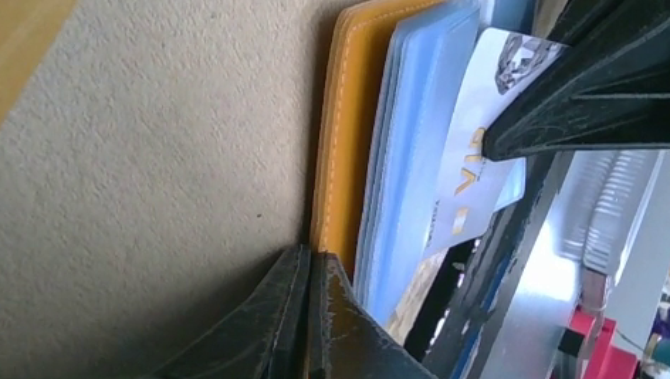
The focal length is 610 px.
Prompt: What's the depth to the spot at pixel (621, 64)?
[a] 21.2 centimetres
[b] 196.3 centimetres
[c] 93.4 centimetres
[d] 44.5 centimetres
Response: [a]

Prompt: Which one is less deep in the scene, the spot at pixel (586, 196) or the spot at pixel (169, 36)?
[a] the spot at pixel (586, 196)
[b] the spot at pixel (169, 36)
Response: [b]

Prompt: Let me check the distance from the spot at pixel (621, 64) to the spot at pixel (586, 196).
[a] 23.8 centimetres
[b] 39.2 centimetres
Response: [b]

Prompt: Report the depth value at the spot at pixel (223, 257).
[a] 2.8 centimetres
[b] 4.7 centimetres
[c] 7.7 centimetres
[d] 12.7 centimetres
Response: [d]

